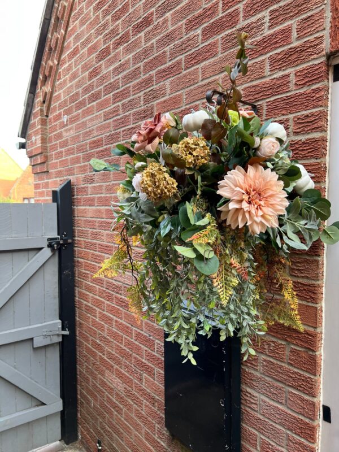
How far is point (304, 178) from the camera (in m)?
0.921
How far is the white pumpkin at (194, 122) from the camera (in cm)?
86.2
